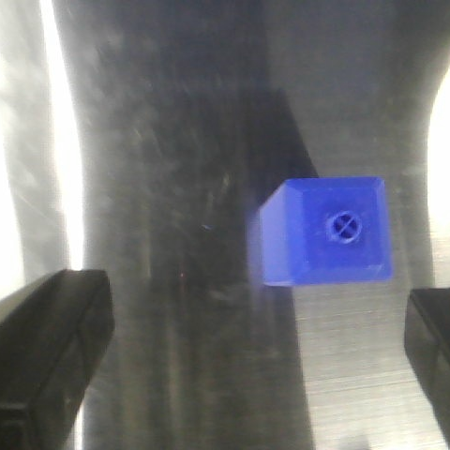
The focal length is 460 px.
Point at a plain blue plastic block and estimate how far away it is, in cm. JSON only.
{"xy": [324, 225], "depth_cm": 19.3}
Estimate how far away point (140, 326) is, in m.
0.244
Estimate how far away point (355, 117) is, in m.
0.293
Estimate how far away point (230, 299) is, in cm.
25.5
